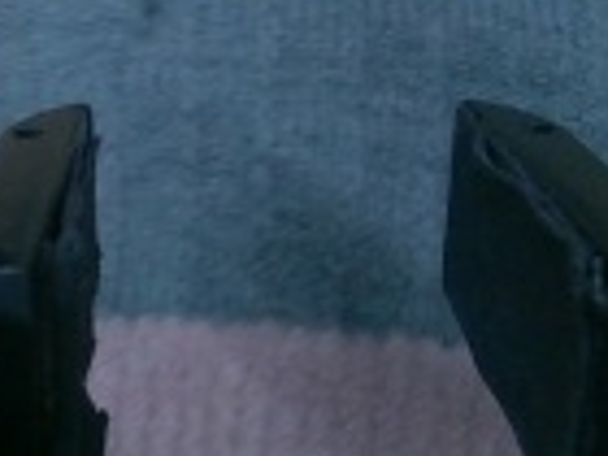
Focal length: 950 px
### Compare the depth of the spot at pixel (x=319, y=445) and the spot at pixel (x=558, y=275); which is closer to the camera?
The spot at pixel (x=558, y=275) is closer.

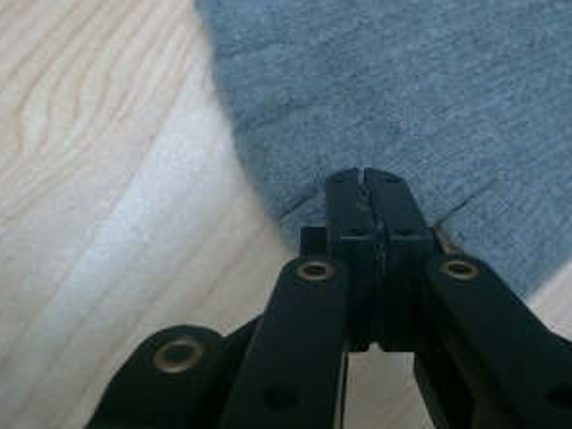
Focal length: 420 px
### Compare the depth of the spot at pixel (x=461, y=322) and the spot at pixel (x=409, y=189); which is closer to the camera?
The spot at pixel (x=461, y=322) is closer.

